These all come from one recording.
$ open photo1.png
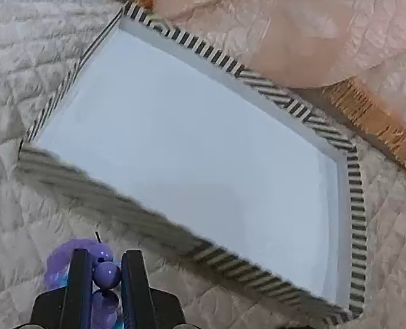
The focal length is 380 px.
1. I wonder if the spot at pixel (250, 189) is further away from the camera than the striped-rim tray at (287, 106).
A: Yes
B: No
B: No
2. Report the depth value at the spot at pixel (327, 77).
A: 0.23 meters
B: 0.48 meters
B: 0.48 meters
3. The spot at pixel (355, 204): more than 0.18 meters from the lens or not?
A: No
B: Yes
B: Yes
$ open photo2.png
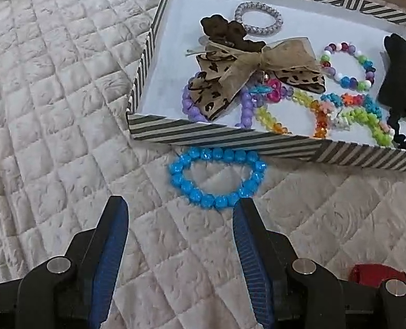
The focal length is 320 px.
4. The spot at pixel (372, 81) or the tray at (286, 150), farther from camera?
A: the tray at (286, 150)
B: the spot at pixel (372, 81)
B: the spot at pixel (372, 81)
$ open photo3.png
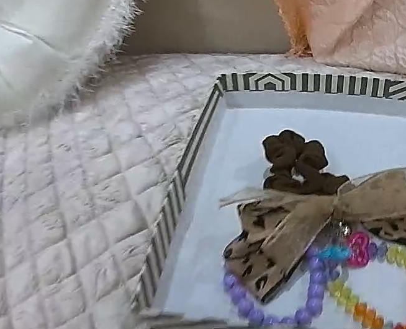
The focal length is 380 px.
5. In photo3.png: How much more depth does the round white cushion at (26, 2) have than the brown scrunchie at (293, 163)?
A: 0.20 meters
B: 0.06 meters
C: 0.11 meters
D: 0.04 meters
C: 0.11 meters
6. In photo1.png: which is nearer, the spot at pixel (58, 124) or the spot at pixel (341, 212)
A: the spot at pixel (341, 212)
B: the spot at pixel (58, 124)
B: the spot at pixel (58, 124)
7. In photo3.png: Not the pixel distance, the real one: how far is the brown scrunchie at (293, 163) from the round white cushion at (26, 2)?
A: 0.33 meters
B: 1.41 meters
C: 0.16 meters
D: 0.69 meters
A: 0.33 meters
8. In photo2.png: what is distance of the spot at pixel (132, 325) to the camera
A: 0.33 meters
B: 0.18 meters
B: 0.18 meters
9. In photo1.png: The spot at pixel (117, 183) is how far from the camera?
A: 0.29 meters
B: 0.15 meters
A: 0.29 meters
